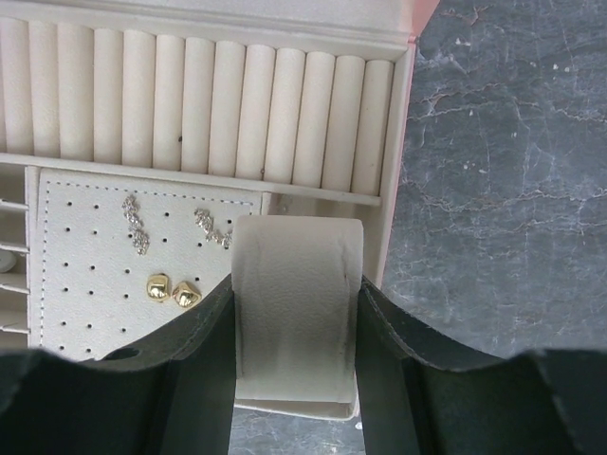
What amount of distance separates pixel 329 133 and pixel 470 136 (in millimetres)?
114

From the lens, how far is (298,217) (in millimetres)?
124

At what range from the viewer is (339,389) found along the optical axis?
4.93 inches

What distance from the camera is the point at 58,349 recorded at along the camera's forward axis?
0.174 metres

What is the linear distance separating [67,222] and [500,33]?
10.17 inches

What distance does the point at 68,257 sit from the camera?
170 millimetres

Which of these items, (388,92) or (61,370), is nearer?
(61,370)

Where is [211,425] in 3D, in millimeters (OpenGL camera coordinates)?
(-22, -49, -91)

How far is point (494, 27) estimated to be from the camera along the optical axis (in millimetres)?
219

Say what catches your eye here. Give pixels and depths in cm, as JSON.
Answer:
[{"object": "perforated panel", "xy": [76, 284], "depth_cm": 17.1}]

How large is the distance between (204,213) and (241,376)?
0.074 m

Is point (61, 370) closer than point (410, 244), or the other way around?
point (61, 370)

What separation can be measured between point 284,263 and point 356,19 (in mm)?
101

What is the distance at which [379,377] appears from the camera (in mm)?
92

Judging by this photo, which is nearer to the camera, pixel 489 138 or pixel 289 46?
pixel 289 46

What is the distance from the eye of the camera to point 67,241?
0.169 metres

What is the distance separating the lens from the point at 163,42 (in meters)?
0.161

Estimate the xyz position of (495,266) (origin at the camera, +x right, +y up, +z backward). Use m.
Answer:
(0.128, -0.025, -0.244)
